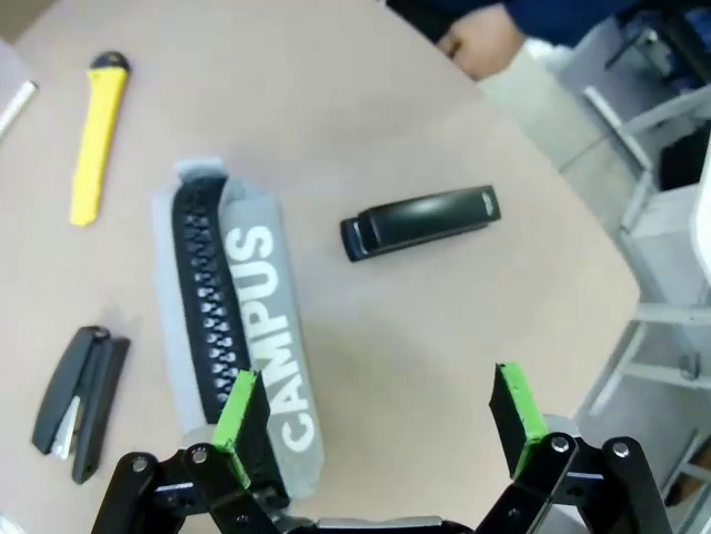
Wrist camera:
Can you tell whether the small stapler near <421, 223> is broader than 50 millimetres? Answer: no
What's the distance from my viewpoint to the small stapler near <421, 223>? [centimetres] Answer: Estimated at 26.4 centimetres.
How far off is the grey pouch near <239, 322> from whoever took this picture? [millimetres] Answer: Estimated at 201 millimetres.
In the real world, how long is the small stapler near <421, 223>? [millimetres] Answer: close to 120 millimetres
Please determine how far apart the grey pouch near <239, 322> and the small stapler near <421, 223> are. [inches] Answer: 5.3 inches or so.
